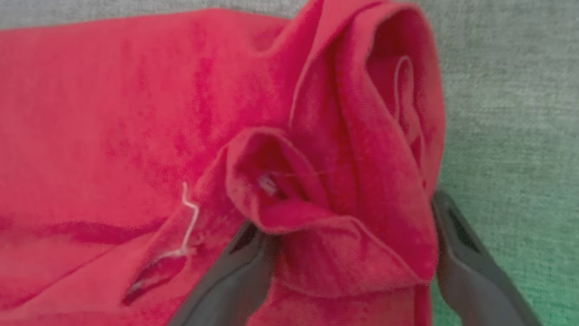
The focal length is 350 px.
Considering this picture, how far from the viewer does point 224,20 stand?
0.10m

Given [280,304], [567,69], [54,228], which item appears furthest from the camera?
[54,228]

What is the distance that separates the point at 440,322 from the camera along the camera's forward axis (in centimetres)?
9.0

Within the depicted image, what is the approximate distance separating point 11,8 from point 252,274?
0.485ft

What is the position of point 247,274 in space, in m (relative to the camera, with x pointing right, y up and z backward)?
(-0.009, -0.024, -0.080)

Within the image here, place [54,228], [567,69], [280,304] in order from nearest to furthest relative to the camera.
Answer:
[567,69]
[280,304]
[54,228]

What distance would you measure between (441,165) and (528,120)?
0.02 meters

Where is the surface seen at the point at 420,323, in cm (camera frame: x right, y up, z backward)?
(3.4, -4.2, -8.9)

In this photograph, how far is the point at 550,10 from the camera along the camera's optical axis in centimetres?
7.4

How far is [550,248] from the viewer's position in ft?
0.25

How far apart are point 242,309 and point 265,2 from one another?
82mm

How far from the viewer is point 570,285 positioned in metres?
0.08

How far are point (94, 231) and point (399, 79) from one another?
4.38 inches

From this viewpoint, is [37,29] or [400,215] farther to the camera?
[37,29]

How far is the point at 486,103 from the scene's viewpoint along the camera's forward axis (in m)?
0.08

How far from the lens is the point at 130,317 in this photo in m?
0.13

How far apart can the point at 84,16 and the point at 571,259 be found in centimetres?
16.8

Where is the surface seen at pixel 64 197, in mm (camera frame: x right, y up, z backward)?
(-76, -11, -132)

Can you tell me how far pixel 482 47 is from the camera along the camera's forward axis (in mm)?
80

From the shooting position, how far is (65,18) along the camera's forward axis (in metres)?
0.14

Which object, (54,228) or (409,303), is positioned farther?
(54,228)

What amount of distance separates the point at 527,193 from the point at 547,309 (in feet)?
0.10

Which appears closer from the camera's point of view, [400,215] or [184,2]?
[400,215]
